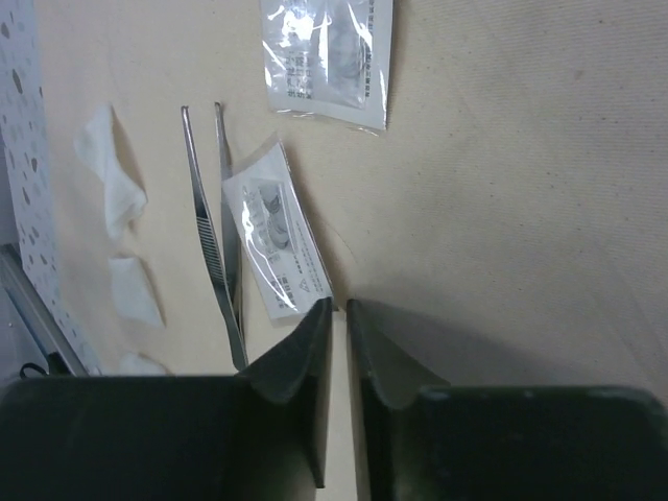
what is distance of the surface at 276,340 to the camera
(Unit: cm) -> 10.0 centimetres.
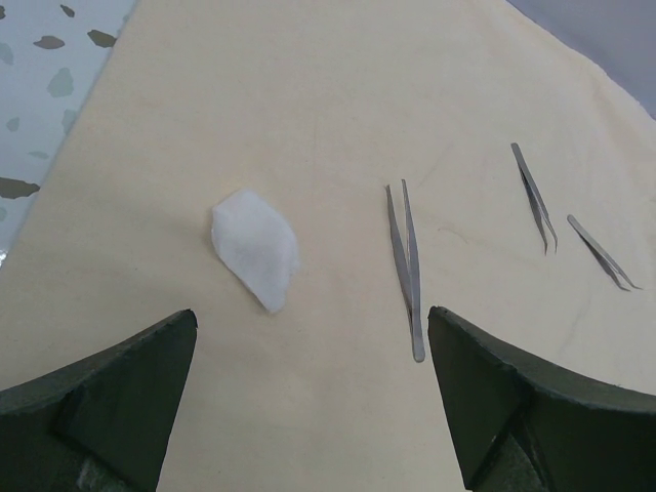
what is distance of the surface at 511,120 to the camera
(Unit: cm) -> 41.5 centimetres.
